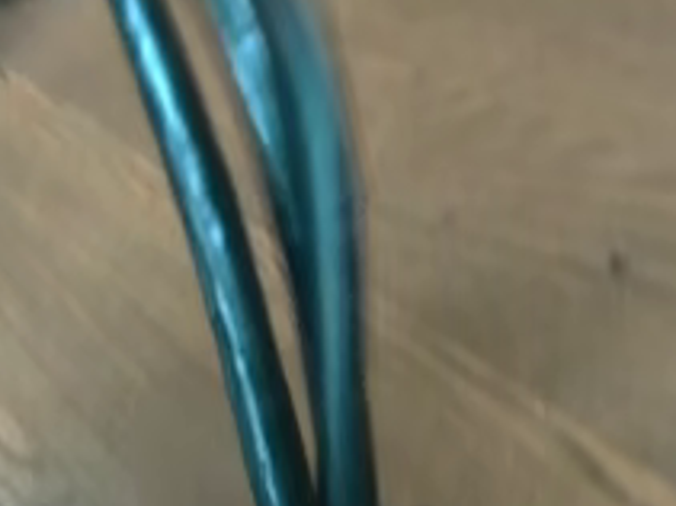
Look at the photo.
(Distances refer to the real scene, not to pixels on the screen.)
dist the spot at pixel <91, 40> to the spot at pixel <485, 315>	433 millimeters
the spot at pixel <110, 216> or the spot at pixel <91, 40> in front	The spot at pixel <110, 216>
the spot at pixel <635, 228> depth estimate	442 millimeters
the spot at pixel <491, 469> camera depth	401 millimeters
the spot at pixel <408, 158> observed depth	533 millimeters
